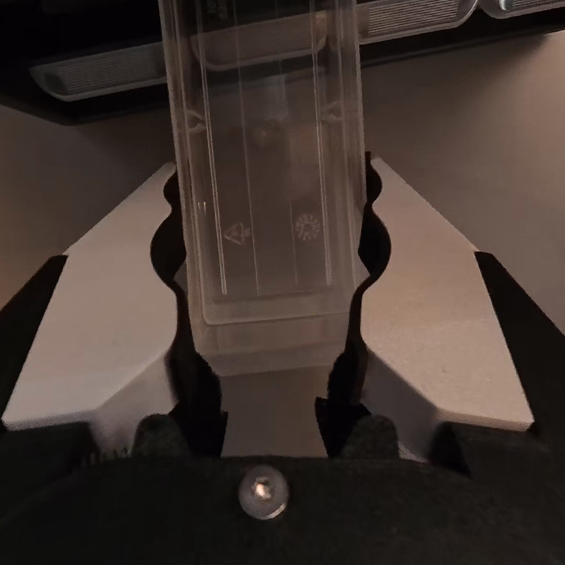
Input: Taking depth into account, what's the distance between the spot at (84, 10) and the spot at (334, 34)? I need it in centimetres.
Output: roughly 8.9 centimetres
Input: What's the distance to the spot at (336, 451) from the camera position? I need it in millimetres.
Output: roughly 246 millimetres
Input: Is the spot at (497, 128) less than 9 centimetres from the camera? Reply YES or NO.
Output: NO
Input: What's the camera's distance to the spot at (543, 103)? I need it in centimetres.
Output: roughly 21.1 centimetres
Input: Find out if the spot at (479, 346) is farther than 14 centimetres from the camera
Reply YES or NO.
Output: NO
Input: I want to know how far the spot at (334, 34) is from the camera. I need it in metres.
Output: roughly 0.129 metres
